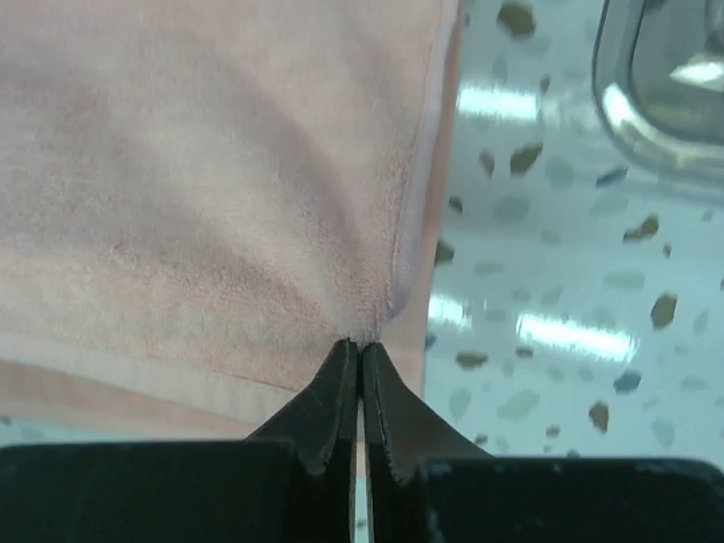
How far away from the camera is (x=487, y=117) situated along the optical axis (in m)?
0.29

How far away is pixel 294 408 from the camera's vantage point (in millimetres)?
93

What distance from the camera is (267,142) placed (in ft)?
0.78

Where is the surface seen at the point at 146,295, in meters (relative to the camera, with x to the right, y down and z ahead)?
(-0.089, 0.010, 0.219)

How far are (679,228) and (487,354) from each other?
4.88 inches

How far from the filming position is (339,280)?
199 mm

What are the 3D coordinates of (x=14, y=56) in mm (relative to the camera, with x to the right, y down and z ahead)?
(-195, -120, 298)

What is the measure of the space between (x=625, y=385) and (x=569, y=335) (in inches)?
1.73

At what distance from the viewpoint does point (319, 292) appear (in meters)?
0.20

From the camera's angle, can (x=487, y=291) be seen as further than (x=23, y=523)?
Yes

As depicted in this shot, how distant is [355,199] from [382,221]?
18 mm

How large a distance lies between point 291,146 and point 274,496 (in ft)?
0.70

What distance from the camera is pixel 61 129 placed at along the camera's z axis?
0.27 meters

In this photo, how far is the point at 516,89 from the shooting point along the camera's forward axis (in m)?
0.28

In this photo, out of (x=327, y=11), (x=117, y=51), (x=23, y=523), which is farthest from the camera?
(x=117, y=51)

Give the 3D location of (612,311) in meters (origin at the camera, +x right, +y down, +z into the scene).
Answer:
(0.141, 0.023, 0.293)

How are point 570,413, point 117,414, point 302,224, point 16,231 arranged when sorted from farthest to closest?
point 117,414
point 570,413
point 16,231
point 302,224

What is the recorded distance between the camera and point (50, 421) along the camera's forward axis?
0.39 metres

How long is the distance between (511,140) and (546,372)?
0.443ft

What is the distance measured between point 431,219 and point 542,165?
67mm

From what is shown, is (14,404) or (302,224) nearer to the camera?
(302,224)

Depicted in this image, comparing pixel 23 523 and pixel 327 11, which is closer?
pixel 23 523

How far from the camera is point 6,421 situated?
15.85 inches
